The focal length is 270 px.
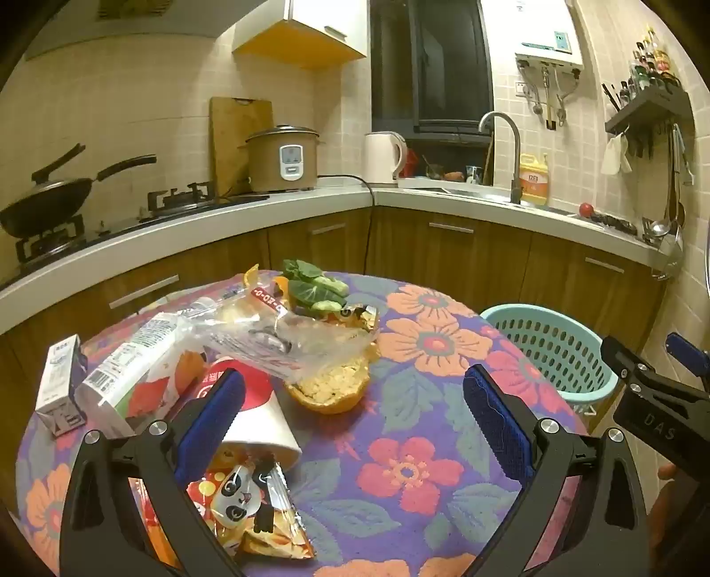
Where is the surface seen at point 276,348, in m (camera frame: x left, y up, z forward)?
(0.044, -0.031, 0.148)

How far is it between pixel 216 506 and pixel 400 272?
904mm

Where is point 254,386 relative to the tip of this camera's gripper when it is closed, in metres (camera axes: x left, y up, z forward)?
(0.065, -0.025, 0.031)

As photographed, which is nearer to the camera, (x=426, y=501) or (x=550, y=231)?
(x=426, y=501)

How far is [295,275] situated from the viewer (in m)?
0.377

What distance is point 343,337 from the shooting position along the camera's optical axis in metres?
0.192

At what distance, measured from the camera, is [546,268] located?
64.7 cm

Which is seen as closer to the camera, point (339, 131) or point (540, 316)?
point (540, 316)

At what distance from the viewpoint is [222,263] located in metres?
0.498

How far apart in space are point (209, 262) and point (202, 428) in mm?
476

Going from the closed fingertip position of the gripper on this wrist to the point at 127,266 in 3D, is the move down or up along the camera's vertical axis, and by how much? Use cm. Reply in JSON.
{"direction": "up", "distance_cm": 7.9}

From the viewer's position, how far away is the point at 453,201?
73.8 cm

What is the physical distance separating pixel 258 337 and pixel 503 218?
743 mm

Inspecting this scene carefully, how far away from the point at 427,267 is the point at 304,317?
72.9cm

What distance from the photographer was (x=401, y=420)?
19.1cm

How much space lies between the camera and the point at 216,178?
2.937 feet

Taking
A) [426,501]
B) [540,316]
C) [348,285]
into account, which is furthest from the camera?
[540,316]

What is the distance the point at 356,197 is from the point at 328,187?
33.4 centimetres

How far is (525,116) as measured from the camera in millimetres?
888

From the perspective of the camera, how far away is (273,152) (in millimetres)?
794

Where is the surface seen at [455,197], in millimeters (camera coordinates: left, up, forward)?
(-304, 293, 755)

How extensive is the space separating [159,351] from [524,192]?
1302 mm

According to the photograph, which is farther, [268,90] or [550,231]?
[268,90]

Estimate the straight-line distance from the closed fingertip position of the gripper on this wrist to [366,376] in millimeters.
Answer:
72

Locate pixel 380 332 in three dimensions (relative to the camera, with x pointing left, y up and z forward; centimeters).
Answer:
(-2.8, -4.2, 29.9)

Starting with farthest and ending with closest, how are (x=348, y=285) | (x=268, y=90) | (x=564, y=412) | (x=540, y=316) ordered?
(x=268, y=90) > (x=540, y=316) > (x=348, y=285) > (x=564, y=412)

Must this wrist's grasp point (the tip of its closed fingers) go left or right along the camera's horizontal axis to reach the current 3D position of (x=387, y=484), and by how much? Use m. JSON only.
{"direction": "right", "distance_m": 0.021}
